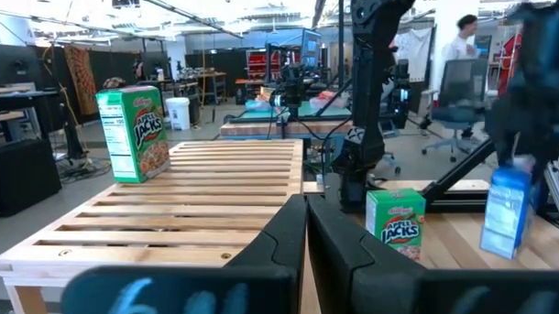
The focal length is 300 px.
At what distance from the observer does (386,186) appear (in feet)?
2.41

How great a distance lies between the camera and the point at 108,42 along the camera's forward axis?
483.2 cm

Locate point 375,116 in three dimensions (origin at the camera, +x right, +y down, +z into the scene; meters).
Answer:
(0.188, -0.079, 0.582)

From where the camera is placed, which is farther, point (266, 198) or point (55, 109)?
point (55, 109)

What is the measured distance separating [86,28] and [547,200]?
18.898 ft

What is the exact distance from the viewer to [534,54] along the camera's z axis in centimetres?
32.9

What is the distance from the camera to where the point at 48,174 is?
2.97 meters

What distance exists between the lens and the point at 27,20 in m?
4.17

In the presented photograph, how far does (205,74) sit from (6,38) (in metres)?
2.63

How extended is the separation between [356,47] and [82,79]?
206.86 inches

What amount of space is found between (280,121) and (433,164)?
2.37 m

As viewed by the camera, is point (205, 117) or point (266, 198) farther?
point (205, 117)

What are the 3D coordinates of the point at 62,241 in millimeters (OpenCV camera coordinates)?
(-198, 77, 270)

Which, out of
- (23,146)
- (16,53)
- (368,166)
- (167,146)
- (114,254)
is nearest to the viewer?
(114,254)

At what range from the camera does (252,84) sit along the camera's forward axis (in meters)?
5.36

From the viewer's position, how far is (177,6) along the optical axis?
475.6 centimetres

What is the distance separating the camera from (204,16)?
15.748 ft

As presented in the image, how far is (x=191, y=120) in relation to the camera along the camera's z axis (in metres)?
5.20

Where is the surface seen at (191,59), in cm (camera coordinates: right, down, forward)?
(-152.6, -171.1, 517.8)

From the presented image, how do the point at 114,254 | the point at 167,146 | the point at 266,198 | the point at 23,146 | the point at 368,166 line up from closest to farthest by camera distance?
the point at 114,254, the point at 266,198, the point at 167,146, the point at 368,166, the point at 23,146

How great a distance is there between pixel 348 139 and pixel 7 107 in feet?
12.94

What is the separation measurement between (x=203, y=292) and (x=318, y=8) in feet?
16.56

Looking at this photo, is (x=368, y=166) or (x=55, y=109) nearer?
(x=368, y=166)
